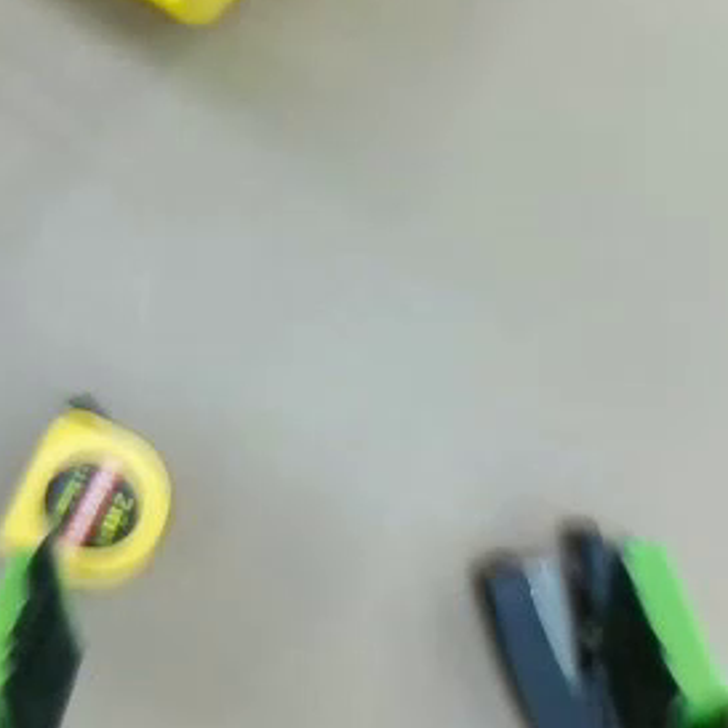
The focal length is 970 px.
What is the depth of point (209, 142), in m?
0.410
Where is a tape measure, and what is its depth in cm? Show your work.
Position in the image: (97, 489)
Endpoints: (28, 471), (160, 535)
Apparent size = sqrt((160 - 28)^2 + (535 - 471)^2) = 147 px
True size: about 5.7 cm
Distance = focal length * true size / apparent size = 970 * 5.7 / 147 = 37.6 cm
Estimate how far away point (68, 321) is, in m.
0.388
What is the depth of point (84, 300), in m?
0.391
